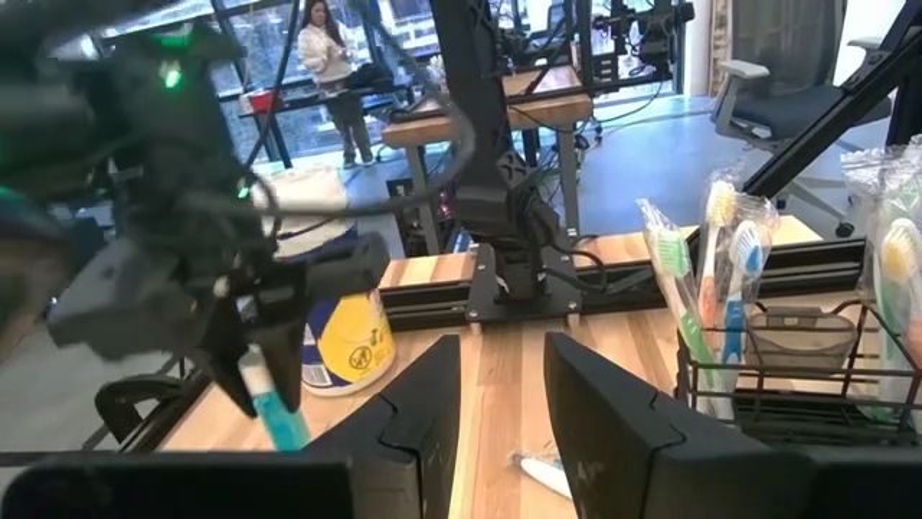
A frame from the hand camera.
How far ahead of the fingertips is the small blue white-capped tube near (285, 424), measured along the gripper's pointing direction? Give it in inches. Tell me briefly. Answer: Estimated 5.5 in.
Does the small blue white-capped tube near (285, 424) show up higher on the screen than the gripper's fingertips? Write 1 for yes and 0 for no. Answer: 0.
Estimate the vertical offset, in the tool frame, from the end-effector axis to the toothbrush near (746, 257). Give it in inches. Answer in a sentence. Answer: It's 1.0 in down.
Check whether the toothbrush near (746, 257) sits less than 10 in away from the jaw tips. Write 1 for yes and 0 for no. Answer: 1
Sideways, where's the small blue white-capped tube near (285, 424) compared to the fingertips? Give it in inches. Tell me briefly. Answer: 4.8 in to the left, roughly.
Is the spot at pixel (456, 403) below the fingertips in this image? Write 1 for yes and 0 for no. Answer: 1.
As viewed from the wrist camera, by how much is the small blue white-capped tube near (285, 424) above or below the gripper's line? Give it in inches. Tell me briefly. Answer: 5.4 in down relative to the gripper axis.
